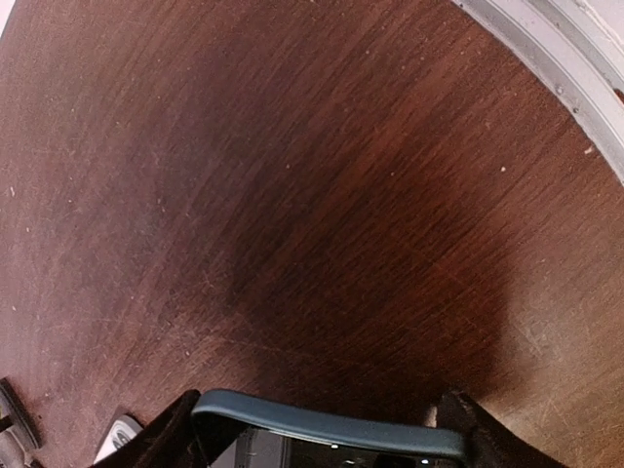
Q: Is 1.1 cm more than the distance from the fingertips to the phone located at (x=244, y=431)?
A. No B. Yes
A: A
